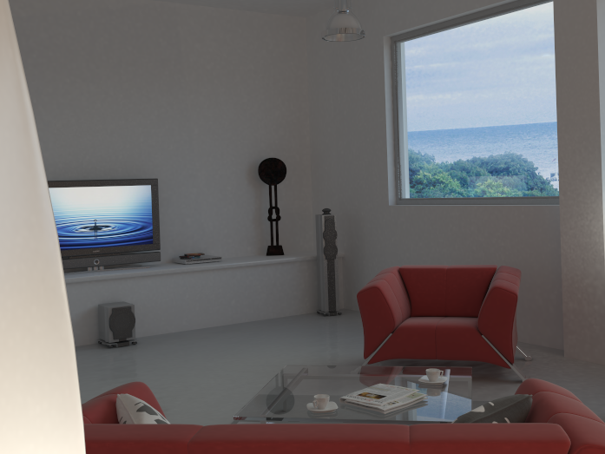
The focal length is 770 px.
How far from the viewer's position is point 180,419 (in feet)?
15.9

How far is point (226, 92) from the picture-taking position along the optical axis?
346 inches

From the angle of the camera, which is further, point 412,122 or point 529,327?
point 412,122

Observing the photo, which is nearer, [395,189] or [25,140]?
[25,140]

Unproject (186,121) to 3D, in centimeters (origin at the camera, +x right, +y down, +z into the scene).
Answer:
(-129, -116, 853)

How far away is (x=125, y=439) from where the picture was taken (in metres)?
2.14

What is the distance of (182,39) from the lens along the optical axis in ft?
27.8

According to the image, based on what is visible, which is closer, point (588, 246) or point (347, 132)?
point (588, 246)

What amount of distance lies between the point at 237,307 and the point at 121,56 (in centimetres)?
292

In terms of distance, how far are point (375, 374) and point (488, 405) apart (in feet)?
7.26

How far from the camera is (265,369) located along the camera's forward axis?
610cm

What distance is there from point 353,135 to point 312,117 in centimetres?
87

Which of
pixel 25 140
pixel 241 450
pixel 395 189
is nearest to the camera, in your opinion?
pixel 25 140

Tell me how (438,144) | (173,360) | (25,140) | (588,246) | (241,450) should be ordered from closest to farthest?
1. (25,140)
2. (241,450)
3. (588,246)
4. (173,360)
5. (438,144)

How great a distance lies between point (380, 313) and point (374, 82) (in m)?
3.46

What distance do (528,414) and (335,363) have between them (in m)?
3.74

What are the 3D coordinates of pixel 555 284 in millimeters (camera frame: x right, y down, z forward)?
(2107, 478, 6386)

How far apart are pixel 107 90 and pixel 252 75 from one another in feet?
5.73

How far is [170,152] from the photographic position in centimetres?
844

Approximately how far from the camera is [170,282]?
784 cm

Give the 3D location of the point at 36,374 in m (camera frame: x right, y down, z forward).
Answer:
(-0.18, 0.10, 0.53)

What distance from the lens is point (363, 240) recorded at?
8.60 meters

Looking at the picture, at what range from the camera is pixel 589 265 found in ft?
19.2
